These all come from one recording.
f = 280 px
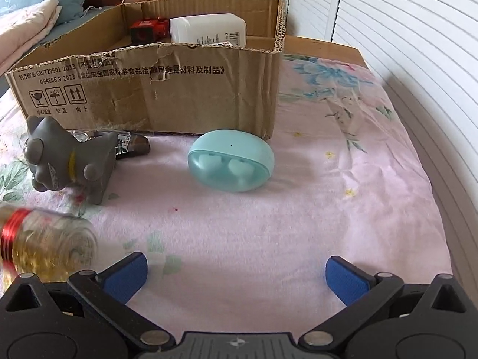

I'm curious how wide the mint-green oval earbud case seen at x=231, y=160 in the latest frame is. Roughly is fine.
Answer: Best guess: 2 inches.
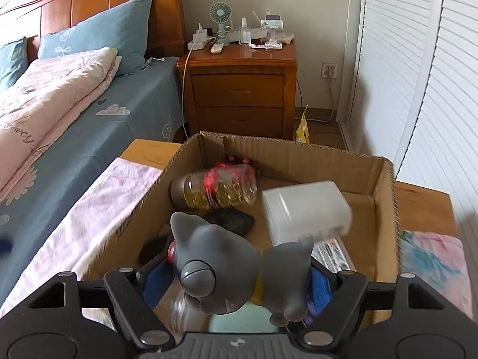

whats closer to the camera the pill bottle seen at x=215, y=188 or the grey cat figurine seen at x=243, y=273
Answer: It looks like the grey cat figurine is nearer.
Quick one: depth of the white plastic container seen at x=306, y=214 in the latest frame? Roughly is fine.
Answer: Roughly 10 inches from the viewpoint.
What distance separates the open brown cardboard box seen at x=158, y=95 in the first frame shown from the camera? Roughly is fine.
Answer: Close to 7 inches.
